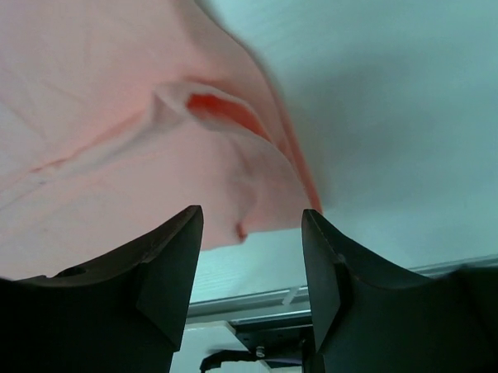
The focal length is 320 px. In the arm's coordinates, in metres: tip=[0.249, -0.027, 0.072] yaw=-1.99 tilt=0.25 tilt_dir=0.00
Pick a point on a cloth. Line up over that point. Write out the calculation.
Cloth: pixel (138, 115)
Where the gripper would land: (264, 149)
Gap right in the picture ~ -0.078 m
Gap up in the picture ~ 0.016 m
Picture right, in the arm's axes = (cos(yaw), sin(yaw)) = (cos(-1.99), sin(-1.99)) = (-0.407, -0.913)
Picture up, in the arm's axes = (-sin(yaw), cos(yaw)) = (0.913, -0.407)
Move = gap right * picture right + gap up * picture up = -0.078 * (-0.407, -0.913) + 0.016 * (0.913, -0.407) = (0.046, 0.065) m
New position = tip + move = (0.249, -0.027) + (0.046, 0.065) = (0.295, 0.038) m
Distance to move = sqrt(0.046**2 + 0.065**2) = 0.080 m
Lined up before the move (within 0.02 m)? 0.080 >= 0.02, so no
